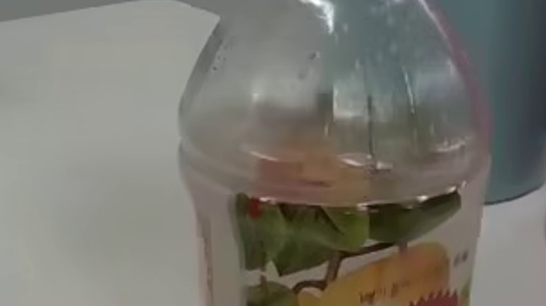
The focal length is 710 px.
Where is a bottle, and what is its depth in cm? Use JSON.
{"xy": [336, 166], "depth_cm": 13.1}
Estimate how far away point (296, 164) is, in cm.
13.3
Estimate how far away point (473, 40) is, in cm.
37.6
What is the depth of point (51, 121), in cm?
57.9
